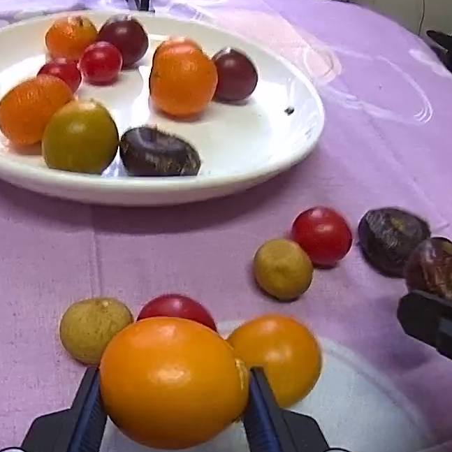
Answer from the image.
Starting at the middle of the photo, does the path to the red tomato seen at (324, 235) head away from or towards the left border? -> away from
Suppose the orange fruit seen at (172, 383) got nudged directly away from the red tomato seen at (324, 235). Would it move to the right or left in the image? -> left
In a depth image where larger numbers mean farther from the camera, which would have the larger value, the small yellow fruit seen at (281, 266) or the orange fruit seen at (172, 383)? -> the small yellow fruit
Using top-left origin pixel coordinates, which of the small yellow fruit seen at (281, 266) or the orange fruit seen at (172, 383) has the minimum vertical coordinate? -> the small yellow fruit
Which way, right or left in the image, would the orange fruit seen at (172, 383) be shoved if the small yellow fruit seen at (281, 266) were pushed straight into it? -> left
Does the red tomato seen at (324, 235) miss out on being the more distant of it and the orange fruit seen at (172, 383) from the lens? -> no
